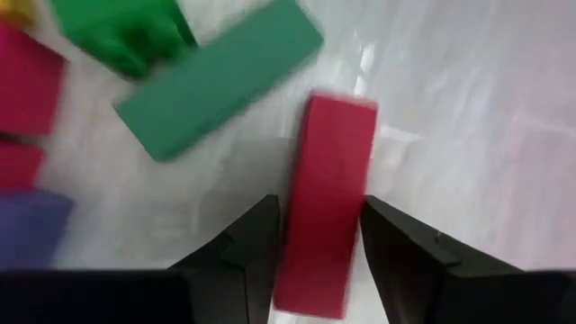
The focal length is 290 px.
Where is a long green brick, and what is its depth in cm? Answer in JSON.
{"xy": [181, 106], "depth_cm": 9.7}
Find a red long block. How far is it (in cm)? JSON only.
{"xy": [337, 136], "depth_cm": 10.2}
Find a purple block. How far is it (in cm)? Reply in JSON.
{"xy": [34, 211], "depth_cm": 8.5}
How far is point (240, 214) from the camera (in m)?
0.112
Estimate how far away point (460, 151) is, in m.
0.122
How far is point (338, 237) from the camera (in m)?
0.099
